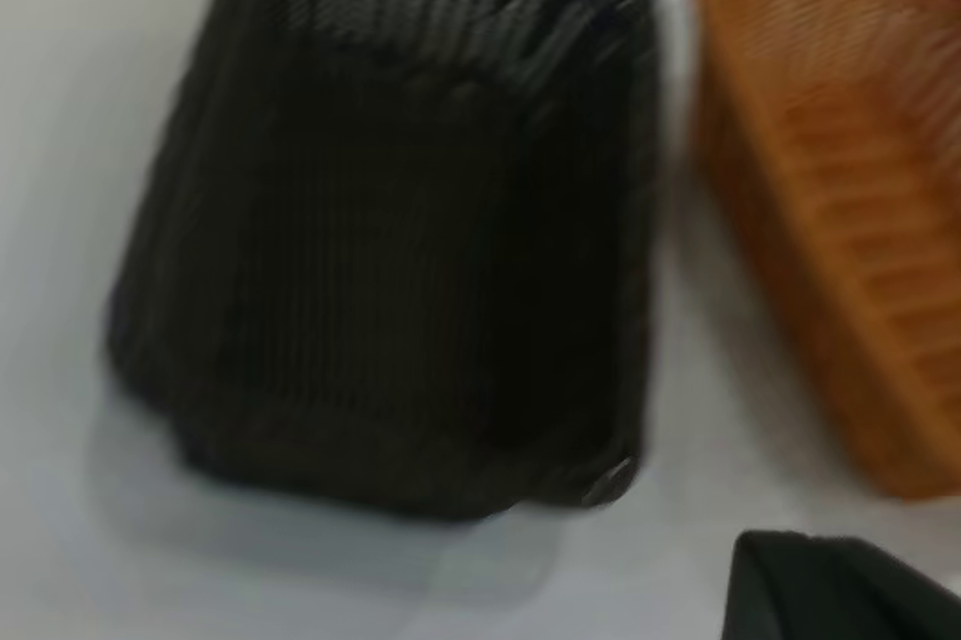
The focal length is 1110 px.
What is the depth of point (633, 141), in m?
0.496
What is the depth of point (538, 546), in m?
0.499
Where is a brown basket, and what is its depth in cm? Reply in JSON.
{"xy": [828, 117], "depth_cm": 65.4}
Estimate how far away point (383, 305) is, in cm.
53.4
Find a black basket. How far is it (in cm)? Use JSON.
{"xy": [380, 303], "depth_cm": 53.4}
